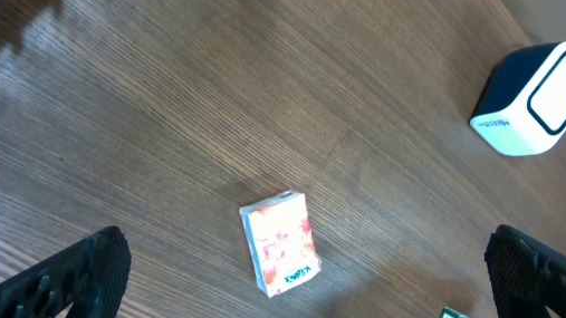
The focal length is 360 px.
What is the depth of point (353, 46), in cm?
36.9
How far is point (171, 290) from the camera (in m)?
0.282
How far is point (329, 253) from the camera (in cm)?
34.7
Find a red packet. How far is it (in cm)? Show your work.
Pixel: (276, 219)
Opposite edges: (270, 198), (292, 287)
Span in the image = sqrt((292 - 270)^2 + (287 - 198)^2) = 92 px
True span ≈ 7.5 cm
Distance = focal length * true span / span in the image = 360 * 7.5 / 92 = 29.3 cm
